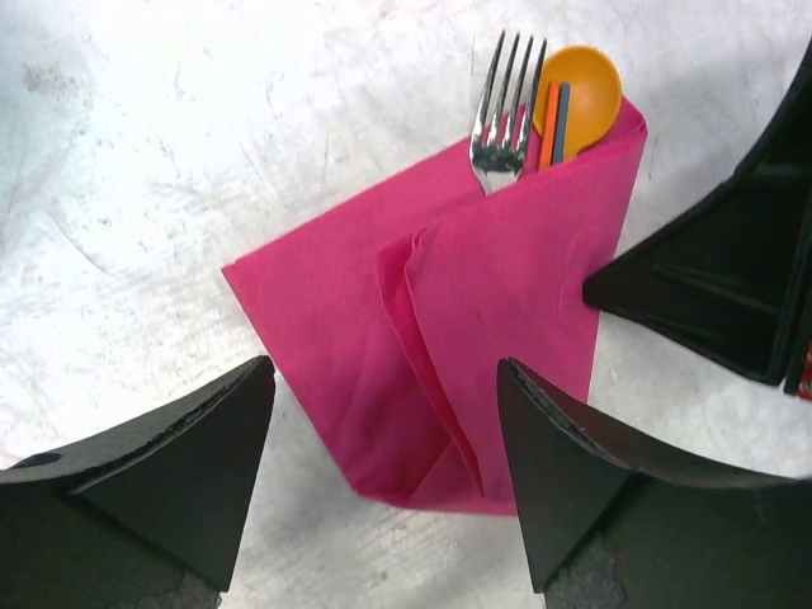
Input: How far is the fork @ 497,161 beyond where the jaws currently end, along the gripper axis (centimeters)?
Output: 11.5 cm
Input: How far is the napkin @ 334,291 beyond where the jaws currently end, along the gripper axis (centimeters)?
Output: 5.7 cm
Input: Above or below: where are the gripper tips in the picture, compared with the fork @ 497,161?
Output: Below
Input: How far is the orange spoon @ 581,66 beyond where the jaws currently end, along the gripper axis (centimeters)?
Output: 15.0 cm
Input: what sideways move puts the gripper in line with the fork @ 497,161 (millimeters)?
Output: Right 46 mm
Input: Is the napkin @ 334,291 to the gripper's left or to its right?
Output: Left
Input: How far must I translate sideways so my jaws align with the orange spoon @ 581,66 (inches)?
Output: Right 3.3 in
